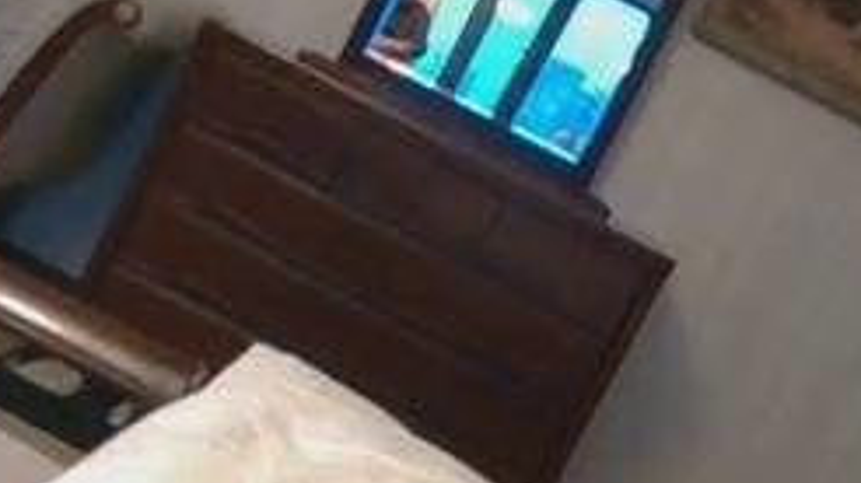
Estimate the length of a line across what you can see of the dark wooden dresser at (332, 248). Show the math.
True span ~ 109.3 cm
Edge pixels: (153, 153), (600, 391)
Apparent span = sqrt((600 - 153)**2 + (391 - 153)**2) = 506 px
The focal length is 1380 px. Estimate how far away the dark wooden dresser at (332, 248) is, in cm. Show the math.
Depth = focal length * true span / apparent span = 1380 * 109.3 / 506 = 298.1 cm
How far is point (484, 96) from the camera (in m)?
3.389
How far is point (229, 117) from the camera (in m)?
2.955
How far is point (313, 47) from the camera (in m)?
3.406
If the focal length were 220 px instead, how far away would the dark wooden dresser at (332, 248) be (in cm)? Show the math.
Depth = focal length * true span / apparent span = 220 * 109.3 / 506 = 47.5 cm
